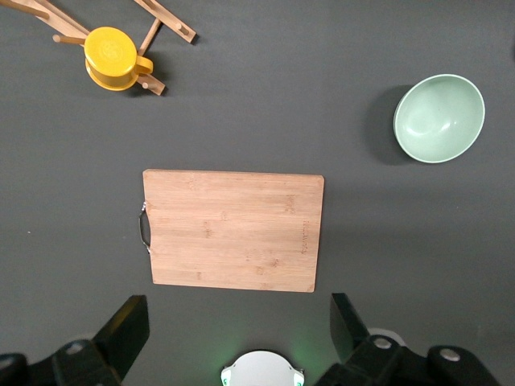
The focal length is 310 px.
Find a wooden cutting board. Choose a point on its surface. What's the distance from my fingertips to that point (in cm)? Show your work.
Where the fingertips would meet: pixel (240, 314), depth ≈ 16.4 cm
Wooden cutting board: pixel (242, 231), depth ≈ 59.5 cm
Ahead = object depth - fingertip depth = 59.5 - 16.4 = 43.1 cm
Right of the fingertips ≈ -2.3 cm
Down from the fingertips ≈ 0.4 cm
Straight-line distance = √(ahead² + right² + down²) = √(43.1² + (-2.3)² + 0.4²) = 43.2 cm
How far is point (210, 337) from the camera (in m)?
0.680
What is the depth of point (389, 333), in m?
0.655
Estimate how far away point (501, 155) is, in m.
0.543
